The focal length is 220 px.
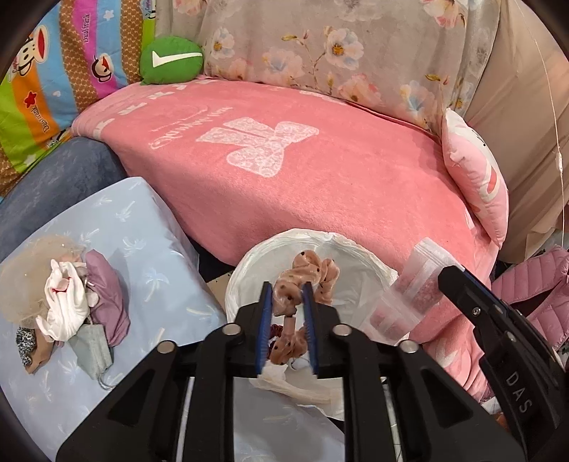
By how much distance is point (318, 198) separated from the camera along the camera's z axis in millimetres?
357

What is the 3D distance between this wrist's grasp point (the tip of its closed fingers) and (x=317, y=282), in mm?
21

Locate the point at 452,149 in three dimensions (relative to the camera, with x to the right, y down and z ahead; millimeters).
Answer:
(413, -210, 411)

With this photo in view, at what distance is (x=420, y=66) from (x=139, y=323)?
3.359ft

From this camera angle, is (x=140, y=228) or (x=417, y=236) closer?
(x=140, y=228)

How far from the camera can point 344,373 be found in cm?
6.2

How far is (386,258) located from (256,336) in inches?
11.52

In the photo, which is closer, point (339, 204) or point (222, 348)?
point (222, 348)

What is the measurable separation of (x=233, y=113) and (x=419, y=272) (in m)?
0.60

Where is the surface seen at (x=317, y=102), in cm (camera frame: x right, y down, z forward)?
(10.2, -47.9, 69.8)

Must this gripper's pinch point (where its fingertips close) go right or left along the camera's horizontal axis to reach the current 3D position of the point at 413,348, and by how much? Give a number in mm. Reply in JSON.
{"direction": "right", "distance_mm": 45}

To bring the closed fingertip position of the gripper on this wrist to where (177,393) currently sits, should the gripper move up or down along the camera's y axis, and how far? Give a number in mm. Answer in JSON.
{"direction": "down", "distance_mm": 19}

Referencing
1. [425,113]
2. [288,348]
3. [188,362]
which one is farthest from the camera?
[425,113]

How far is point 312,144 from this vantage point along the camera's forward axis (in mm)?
473

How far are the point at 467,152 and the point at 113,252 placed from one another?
0.78 metres

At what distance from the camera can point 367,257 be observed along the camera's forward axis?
0.33m

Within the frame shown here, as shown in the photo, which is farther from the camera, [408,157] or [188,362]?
[408,157]

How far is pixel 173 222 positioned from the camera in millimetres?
415

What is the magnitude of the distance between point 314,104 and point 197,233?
22.78 inches

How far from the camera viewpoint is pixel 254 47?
0.69 meters

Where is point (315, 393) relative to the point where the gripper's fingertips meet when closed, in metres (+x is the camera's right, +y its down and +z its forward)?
(0.028, 0.141, 0.060)

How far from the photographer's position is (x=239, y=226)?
0.40m

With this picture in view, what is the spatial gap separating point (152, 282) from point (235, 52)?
1023mm

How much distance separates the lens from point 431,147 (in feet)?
2.04

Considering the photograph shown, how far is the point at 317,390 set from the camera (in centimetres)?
19.7

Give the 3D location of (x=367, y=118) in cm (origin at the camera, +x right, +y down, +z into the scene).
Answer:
(27.5, -40.2, 66.5)

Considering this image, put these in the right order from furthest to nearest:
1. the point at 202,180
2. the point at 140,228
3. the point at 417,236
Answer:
the point at 202,180, the point at 417,236, the point at 140,228
